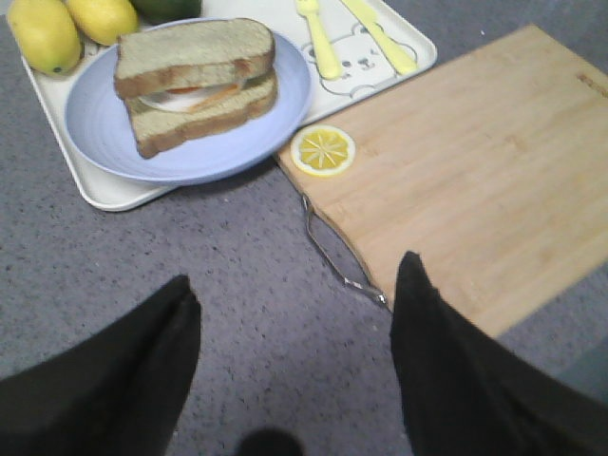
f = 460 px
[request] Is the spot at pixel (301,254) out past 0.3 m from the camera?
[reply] yes
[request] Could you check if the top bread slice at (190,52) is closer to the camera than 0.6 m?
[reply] yes
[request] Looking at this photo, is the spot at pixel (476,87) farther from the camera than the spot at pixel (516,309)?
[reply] yes
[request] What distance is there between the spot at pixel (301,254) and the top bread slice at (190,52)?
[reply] Approximately 0.199 m.
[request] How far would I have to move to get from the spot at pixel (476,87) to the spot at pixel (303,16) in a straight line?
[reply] About 0.216 m, straight-line.
